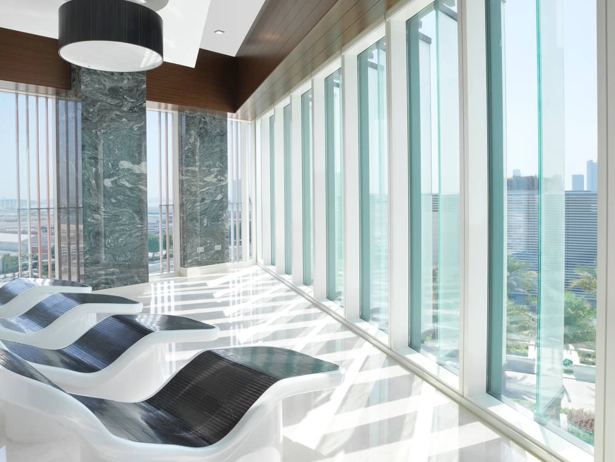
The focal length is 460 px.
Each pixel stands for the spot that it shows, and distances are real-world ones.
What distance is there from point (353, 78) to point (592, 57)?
299 centimetres

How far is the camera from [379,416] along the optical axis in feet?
9.63

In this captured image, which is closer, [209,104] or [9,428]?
[9,428]

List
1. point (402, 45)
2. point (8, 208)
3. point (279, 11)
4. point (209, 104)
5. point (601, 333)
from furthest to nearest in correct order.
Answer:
point (209, 104), point (8, 208), point (279, 11), point (402, 45), point (601, 333)

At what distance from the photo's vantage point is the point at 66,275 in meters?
6.69

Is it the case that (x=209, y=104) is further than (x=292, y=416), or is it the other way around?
(x=209, y=104)

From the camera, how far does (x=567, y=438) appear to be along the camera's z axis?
2.55 m

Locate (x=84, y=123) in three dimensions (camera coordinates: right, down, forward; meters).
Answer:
(-3.21, -1.55, 6.50)

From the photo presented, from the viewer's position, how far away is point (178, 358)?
3966 mm

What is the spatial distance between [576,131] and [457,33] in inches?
50.3

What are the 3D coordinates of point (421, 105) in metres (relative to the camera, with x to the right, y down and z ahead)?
(0.98, -1.09, 4.01)

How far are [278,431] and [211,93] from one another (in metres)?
7.25

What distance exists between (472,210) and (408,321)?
149 centimetres

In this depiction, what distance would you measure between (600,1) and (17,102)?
7.08 m

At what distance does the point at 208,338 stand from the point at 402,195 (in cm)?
215

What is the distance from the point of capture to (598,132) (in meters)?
2.16

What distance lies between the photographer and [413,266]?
419cm

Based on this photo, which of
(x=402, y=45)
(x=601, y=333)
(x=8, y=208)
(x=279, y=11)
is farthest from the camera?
(x=8, y=208)

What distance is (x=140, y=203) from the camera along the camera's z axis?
708 centimetres

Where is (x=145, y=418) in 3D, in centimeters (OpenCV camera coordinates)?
(-76, 88, 212)

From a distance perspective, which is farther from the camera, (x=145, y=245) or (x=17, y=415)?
(x=145, y=245)

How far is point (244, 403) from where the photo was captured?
2.06 metres

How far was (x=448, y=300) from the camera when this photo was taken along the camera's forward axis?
370cm
